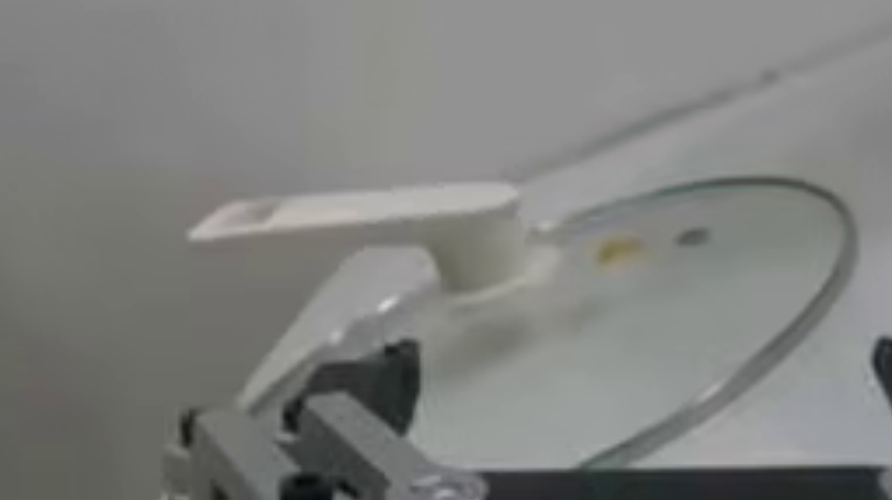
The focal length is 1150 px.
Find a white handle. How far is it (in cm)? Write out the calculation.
Pixel: (459, 222)
Opposite edges: (190, 239), (529, 239)
Size in pixels = 529 − 190 = 339 px
Actual size ≈ 14.2 cm
Distance from the camera = focal length × actual size ÷ size in pixels = 1150 × 14.2 ÷ 339 = 48.2 cm
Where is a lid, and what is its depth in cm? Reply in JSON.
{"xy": [592, 358], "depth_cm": 42.2}
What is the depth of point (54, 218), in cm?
85.0
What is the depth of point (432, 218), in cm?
46.7
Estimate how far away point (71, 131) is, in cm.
83.5
